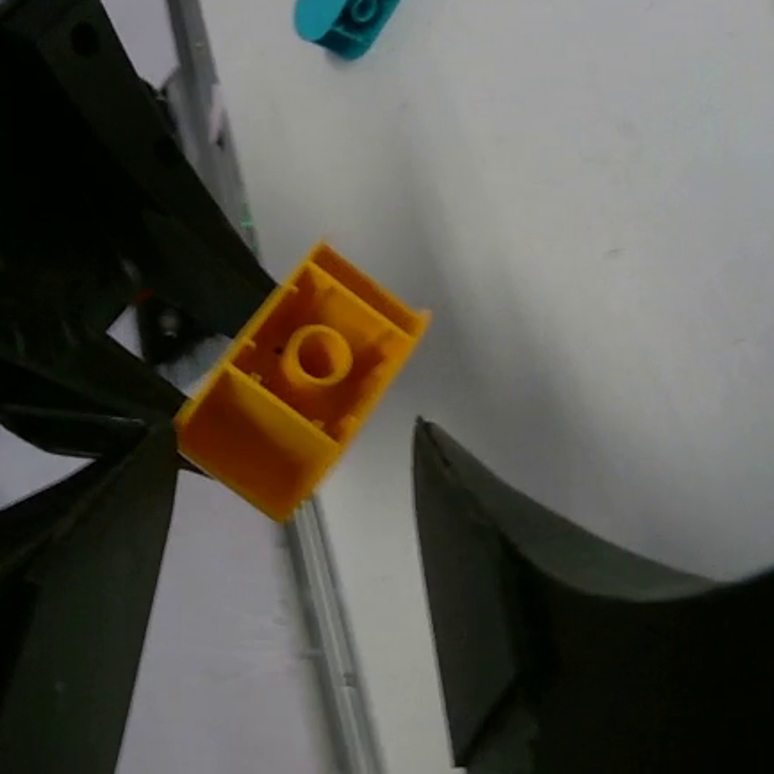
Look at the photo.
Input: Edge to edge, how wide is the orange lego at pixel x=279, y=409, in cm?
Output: 3.2 cm
